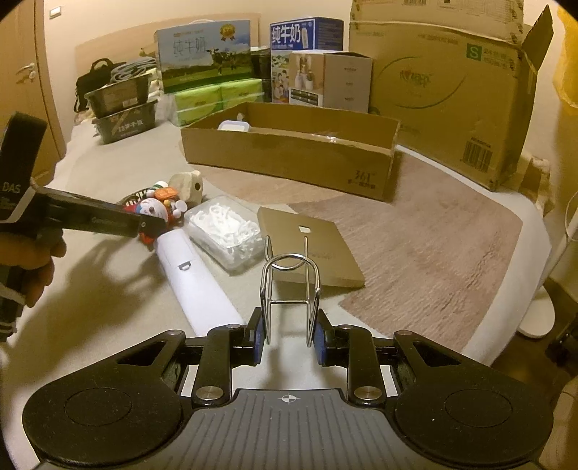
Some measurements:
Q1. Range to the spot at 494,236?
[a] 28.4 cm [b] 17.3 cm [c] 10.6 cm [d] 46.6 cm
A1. [a] 28.4 cm

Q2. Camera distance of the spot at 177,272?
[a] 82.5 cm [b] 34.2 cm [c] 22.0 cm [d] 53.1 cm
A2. [c] 22.0 cm

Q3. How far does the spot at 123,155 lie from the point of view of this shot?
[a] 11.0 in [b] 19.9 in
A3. [b] 19.9 in

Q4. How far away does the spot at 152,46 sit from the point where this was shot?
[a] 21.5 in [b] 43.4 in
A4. [b] 43.4 in

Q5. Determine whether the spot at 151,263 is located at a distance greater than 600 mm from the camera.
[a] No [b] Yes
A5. [a] No

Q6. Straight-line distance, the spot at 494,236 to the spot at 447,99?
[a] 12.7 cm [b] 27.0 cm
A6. [b] 27.0 cm

